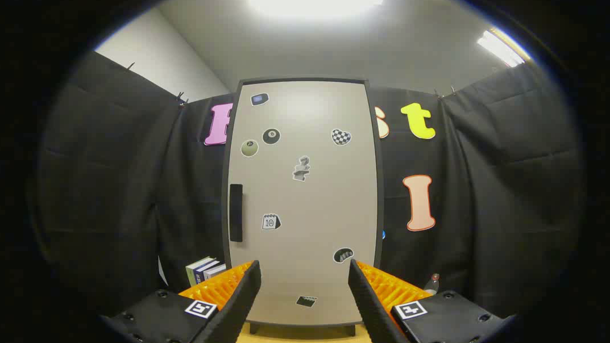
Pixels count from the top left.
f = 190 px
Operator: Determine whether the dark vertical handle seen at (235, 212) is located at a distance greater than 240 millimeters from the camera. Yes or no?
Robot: Yes.
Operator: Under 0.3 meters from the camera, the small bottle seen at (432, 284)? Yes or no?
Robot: No.
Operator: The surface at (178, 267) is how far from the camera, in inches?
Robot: Roughly 31.1 inches.
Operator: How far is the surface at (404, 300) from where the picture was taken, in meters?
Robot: Roughly 0.067 meters.
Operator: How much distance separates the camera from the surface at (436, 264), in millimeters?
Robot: Roughly 643 millimeters.
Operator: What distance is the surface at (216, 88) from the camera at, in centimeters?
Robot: Roughly 223.5 centimeters.
